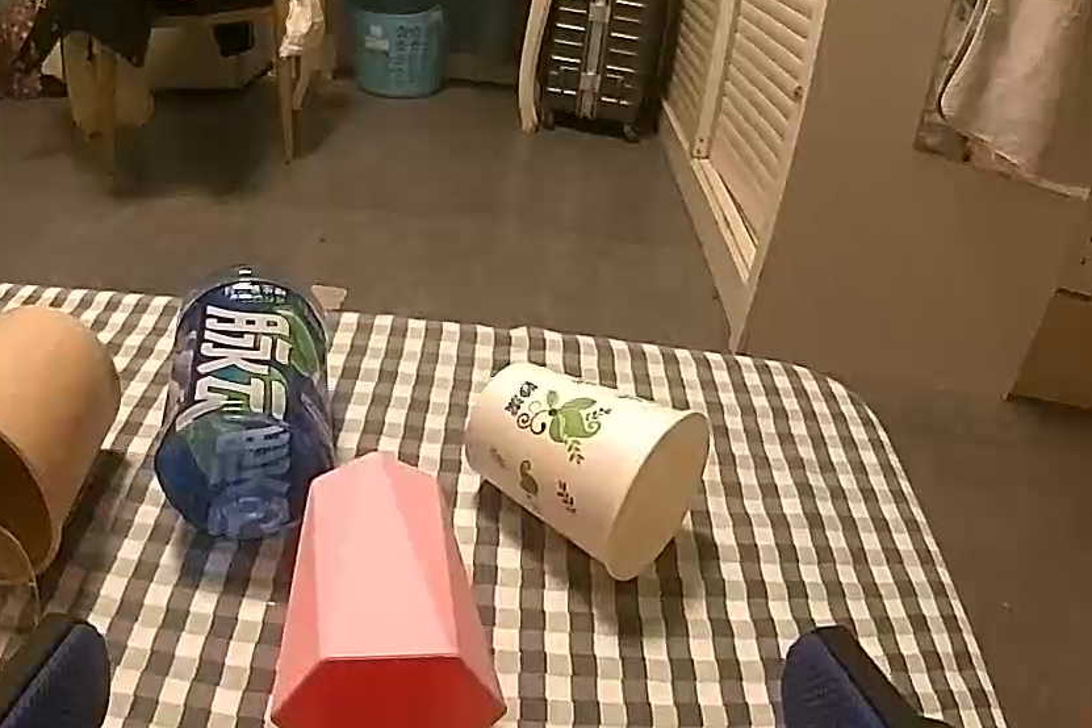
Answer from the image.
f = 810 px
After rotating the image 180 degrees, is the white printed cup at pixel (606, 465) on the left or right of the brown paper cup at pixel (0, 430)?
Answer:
left
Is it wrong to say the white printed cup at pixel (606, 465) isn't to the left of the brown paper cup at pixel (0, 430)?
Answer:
no
